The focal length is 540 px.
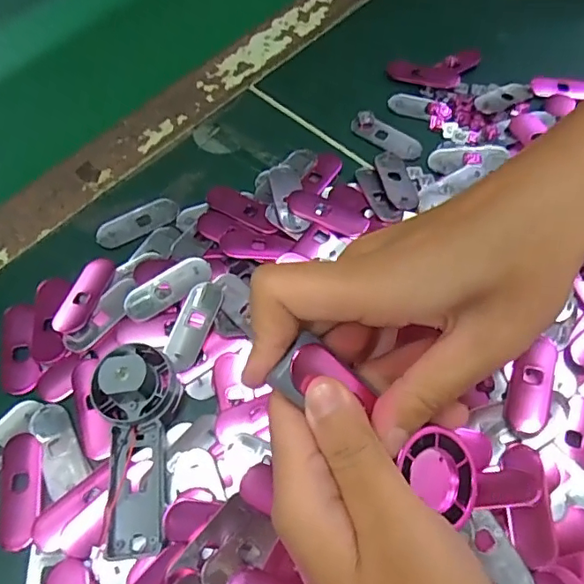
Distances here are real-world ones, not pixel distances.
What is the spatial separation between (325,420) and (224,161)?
0.21 m

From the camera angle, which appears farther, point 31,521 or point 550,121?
point 550,121

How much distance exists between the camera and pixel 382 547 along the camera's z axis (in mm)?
150

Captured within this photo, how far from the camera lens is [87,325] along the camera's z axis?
0.927ft

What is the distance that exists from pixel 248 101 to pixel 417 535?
0.998ft

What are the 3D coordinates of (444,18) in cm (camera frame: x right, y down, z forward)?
(11.9, -21.5, 42.0)

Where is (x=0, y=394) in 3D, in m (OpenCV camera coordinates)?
(-0.146, 0.051, 0.268)

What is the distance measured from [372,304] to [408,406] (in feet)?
0.14

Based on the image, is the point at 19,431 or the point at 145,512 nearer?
the point at 145,512

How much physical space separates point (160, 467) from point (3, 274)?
15.0cm

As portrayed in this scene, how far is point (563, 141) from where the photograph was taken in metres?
0.21

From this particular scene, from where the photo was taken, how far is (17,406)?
0.867ft

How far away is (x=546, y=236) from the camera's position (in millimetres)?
178

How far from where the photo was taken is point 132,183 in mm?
331

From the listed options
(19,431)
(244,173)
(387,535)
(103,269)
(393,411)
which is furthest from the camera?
(244,173)

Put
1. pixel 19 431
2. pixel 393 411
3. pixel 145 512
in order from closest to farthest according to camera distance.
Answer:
pixel 393 411
pixel 145 512
pixel 19 431

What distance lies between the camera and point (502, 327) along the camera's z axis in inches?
6.88

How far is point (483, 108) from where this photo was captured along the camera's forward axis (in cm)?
35.6

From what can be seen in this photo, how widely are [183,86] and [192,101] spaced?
14 mm

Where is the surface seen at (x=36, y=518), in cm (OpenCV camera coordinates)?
(-11.3, 10.0, 23.7)

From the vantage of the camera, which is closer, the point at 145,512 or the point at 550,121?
the point at 145,512

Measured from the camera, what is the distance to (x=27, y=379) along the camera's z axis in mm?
271

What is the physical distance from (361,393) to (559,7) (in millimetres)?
377
